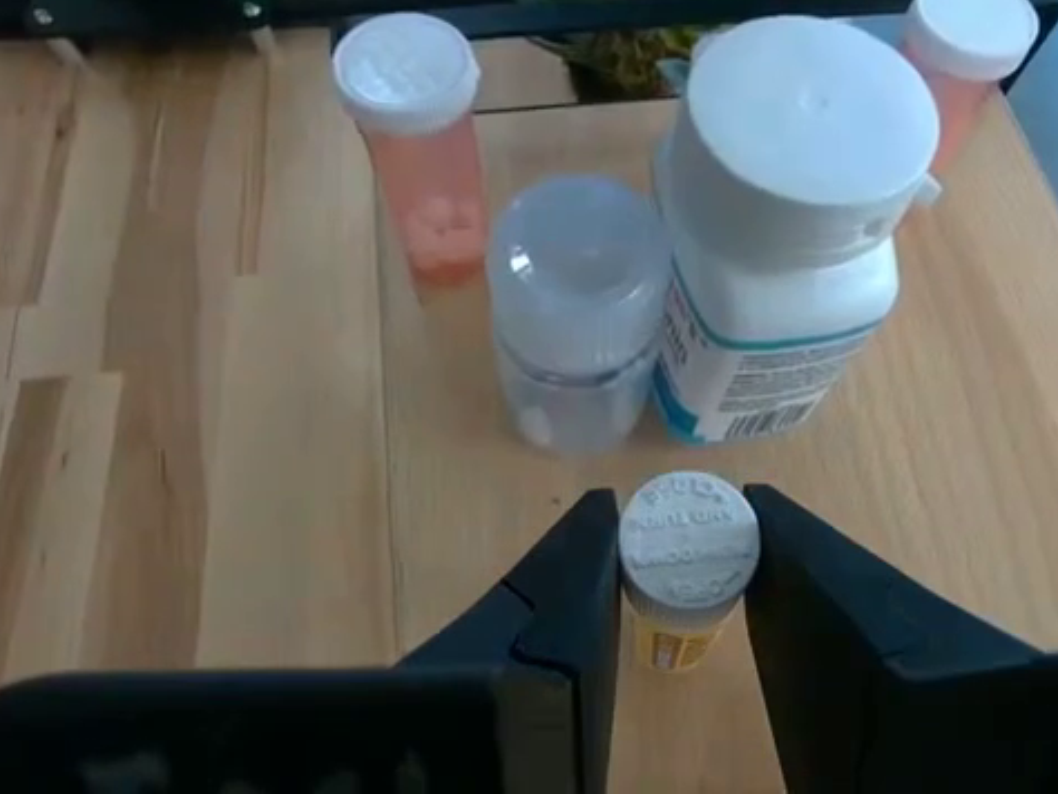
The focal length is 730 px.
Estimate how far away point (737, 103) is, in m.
0.11
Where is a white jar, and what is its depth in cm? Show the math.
Pixel: (802, 143)
Opposite edges: (668, 229), (891, 229)
Size in pixels = 891 - 668 = 223 px
Physical size: about 3.5 cm
Distance = focal length * physical size / size in pixels = 730 * 3.5 / 223 = 11.5 cm
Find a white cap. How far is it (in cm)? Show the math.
Pixel: (405, 61)
Opposite edges: (333, 74), (478, 74)
Size in pixels = 478 - 333 = 145 px
Physical size: about 2.7 cm
Distance = focal length * physical size / size in pixels = 730 * 2.7 / 145 = 13.6 cm
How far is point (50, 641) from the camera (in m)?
0.28
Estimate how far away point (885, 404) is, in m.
0.18
